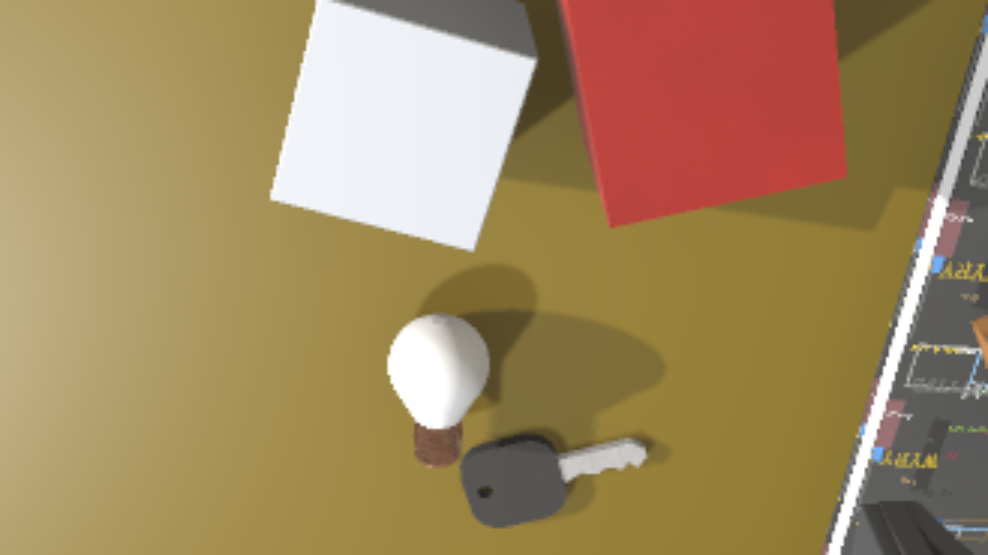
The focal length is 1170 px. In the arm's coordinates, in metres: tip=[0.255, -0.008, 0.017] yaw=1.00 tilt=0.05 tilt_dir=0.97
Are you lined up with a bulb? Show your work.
Bulb: at (439, 382)
Going straight down, the gripper lands at: (422, 151)
Gap right in the image: about 0.002 m
Gap up in the image: about -0.063 m
Image right, in the arm's axes = (cos(yaw), sin(yaw)) = (cos(1.00), sin(1.00)) = (0.540, 0.841)
Image up, in the arm's axes = (-sin(yaw), cos(yaw)) = (-0.841, 0.540)
Move = gap right * image right + gap up * image up = 0.002 * (0.540, 0.841) + (-0.063) * (-0.841, 0.540) = (0.054, -0.032) m
Target = tip + move = (0.255, -0.008) + (0.054, -0.032) = (0.309, -0.040) m
Distance to move = sqrt(0.054^2 + (-0.032)^2) = 0.063 m
Lined up (within 0.02 m)? 0.063 >= 0.02, so no
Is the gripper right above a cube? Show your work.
Cube: at (406, 100)
Going straight down, the gripper lands at: (422, 151)
Gap right in the image: about -0.002 m
Gap up in the image: about 0.011 m
Image right, in the arm's axes = (cos(yaw), sin(yaw)) = (cos(1.00), sin(1.00)) = (0.540, 0.841)
Image up, in the arm's axes = (-sin(yaw), cos(yaw)) = (-0.841, 0.540)
Move = gap right * image right + gap up * image up = -0.002 * (0.540, 0.841) + 0.011 * (-0.841, 0.540) = (-0.010, 0.004) m
Target = tip + move = (0.255, -0.008) + (-0.010, 0.004) = (0.245, -0.004) m
Distance to move = sqrt((-0.010)^2 + 0.004^2) = 0.011 m
Lined up (within 0.02 m)? 0.011 < 0.02, so yes
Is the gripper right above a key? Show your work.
Key: at (533, 475)
Going straight down, the gripper lands at: (422, 151)
Gap right in the image: about 0.025 m
Gap up in the image: about -0.105 m
Image right, in the arm's axes = (cos(yaw), sin(yaw)) = (cos(1.00), sin(1.00)) = (0.540, 0.841)
Image up, in the arm's axes = (-sin(yaw), cos(yaw)) = (-0.841, 0.540)
Move = gap right * image right + gap up * image up = 0.025 * (0.540, 0.841) + (-0.105) * (-0.841, 0.540) = (0.102, -0.036) m
Target = tip + move = (0.255, -0.008) + (0.102, -0.036) = (0.357, -0.044) m
Distance to move = sqrt(0.102^2 + (-0.036)^2) = 0.108 m
Lined up (within 0.02 m)? 0.108 >= 0.02, so no
